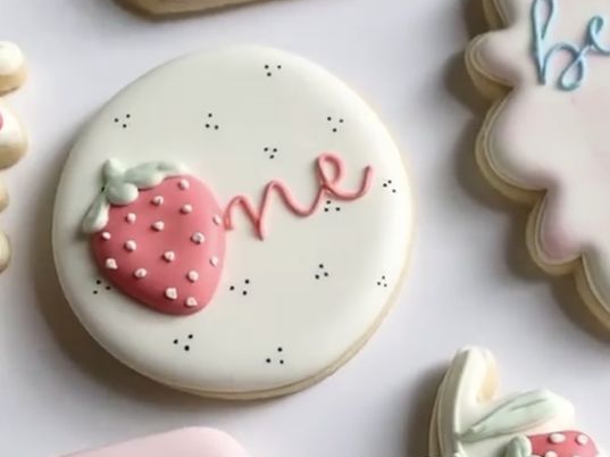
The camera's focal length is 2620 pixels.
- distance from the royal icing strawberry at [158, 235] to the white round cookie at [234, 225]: 0.6 in.
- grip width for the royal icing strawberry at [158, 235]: 1.0 in.
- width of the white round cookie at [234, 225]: 2.7 in.
